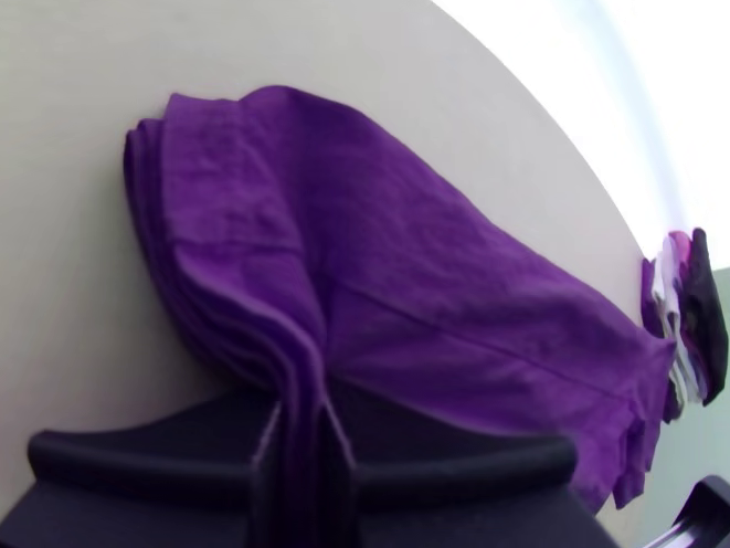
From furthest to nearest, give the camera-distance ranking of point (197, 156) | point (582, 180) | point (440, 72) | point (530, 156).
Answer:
point (582, 180) > point (530, 156) > point (440, 72) > point (197, 156)

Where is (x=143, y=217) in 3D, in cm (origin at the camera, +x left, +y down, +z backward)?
(6.4, -1.7, -9.6)

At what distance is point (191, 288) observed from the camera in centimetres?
9.4

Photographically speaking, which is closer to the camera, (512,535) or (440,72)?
(512,535)

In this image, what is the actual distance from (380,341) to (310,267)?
0.125 feet

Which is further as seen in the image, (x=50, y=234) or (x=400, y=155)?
(x=400, y=155)

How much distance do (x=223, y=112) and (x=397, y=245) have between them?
0.270 ft

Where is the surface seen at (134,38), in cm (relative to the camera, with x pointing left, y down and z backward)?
(8.2, -9.2, -10.4)

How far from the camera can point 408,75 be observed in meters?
0.200

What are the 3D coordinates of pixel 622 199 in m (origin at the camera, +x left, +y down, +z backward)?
(-0.468, -0.132, -0.561)

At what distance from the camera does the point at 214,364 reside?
103 millimetres

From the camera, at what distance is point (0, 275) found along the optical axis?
69 millimetres

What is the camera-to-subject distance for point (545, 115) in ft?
1.146

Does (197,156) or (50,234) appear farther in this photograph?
(197,156)

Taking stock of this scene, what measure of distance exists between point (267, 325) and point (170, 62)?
0.347 feet

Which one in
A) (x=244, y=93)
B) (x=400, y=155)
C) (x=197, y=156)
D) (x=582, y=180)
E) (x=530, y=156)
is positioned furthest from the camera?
(x=582, y=180)

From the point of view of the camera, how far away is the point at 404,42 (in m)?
0.208

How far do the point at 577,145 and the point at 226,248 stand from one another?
0.470m

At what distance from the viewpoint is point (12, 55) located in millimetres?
72

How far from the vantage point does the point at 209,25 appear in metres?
0.125

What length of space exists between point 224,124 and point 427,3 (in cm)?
23.8

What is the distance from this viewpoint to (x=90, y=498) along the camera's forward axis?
3.2cm

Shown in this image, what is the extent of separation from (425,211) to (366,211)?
0.032 meters
